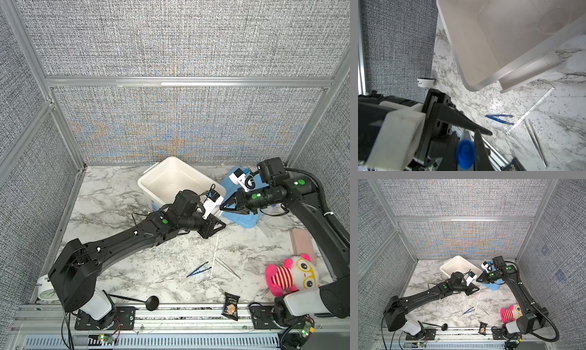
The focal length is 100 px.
How far from the camera would you say the point at column 375, row 23 is? [centimetres] 46.1 cm
How far from the camera would you say the point at column 367, row 88 is? [centimetres] 52.9 cm
How far from the camera would you say the point at column 483, row 101 is? [centimetres] 40.8 cm
